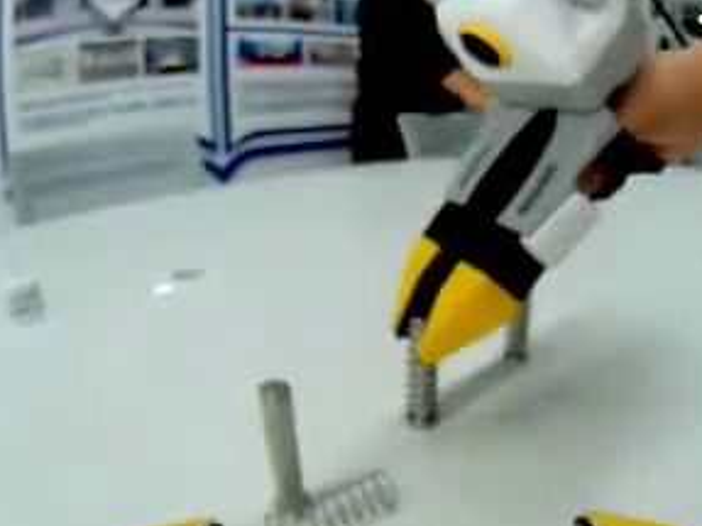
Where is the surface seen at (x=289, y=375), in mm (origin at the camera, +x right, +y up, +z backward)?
(-37, -67, -303)

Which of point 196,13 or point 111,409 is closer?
point 111,409

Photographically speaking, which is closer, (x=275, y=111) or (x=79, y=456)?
(x=79, y=456)

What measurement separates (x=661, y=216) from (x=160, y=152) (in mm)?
975

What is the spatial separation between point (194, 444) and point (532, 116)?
0.744 ft

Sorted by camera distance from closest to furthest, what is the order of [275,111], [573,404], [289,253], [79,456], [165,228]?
[79,456] < [573,404] < [289,253] < [165,228] < [275,111]

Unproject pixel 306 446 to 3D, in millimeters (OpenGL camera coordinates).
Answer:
(-22, -87, -236)

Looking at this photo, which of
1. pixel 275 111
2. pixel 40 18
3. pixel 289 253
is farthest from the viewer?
pixel 275 111

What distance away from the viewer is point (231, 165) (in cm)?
237.7

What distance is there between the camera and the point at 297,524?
18.0 centimetres

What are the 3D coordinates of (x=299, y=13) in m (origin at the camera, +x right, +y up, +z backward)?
(-0.277, 1.263, -2.413)

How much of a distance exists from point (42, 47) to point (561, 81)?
2.15 meters

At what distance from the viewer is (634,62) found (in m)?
0.18

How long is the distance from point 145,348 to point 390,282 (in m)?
0.22

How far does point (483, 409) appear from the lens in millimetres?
256

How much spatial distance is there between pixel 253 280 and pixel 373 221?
0.866ft

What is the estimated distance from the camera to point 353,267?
0.50 meters

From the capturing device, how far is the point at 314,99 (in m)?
2.60

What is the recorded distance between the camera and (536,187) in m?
0.20

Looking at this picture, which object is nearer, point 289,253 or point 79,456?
point 79,456

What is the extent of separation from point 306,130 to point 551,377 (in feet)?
8.12

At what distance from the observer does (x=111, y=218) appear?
84.2 cm

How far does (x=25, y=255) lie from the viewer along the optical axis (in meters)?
0.63
